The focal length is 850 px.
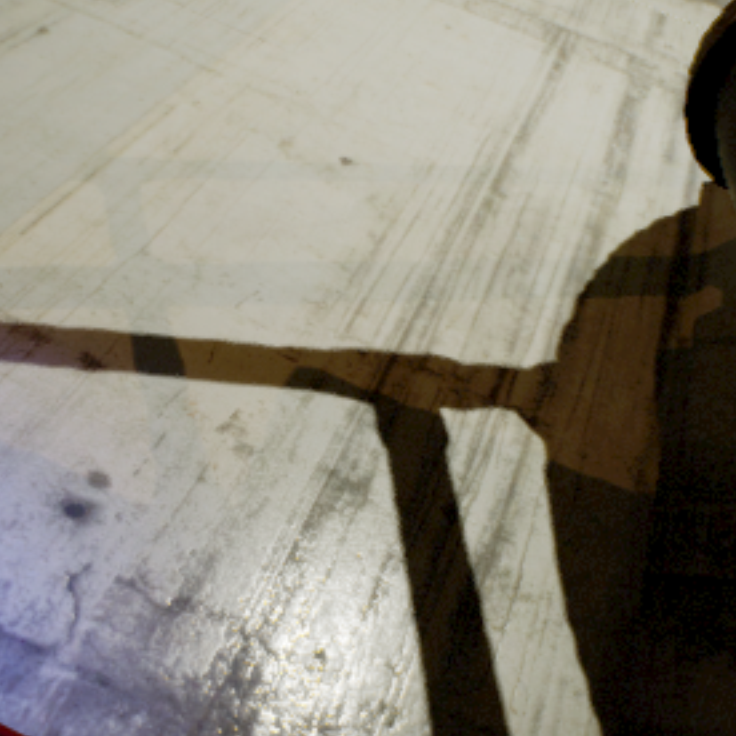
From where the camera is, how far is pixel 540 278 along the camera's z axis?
323 cm

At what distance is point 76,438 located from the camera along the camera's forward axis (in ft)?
7.04

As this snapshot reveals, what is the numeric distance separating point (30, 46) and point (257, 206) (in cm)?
125

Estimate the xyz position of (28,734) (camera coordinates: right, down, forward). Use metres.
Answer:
(-0.69, 0.74, 1.62)

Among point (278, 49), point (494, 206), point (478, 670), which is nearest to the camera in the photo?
point (478, 670)

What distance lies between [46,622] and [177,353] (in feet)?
2.99

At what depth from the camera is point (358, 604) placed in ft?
6.76

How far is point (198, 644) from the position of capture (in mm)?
1865

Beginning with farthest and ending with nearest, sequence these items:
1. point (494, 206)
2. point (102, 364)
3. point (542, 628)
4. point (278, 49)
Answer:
1. point (278, 49)
2. point (494, 206)
3. point (102, 364)
4. point (542, 628)

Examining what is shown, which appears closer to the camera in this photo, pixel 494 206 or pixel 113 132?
pixel 113 132

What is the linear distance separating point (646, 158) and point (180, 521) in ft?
9.83

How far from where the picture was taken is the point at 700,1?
19.3ft

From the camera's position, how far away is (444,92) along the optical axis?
13.3ft

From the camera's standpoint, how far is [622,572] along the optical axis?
2376 millimetres

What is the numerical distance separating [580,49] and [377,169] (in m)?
1.98

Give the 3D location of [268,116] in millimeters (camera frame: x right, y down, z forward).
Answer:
(-426, -1021, 3505)

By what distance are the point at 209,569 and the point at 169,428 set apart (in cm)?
44

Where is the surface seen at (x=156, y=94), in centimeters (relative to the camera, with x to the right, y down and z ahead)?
(-86, -109, 339)

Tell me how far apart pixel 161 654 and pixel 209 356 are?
3.09 ft

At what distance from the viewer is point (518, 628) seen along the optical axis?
215cm

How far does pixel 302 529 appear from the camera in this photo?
2.16m

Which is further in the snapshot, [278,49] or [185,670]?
[278,49]

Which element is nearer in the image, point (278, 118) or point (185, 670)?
point (185, 670)
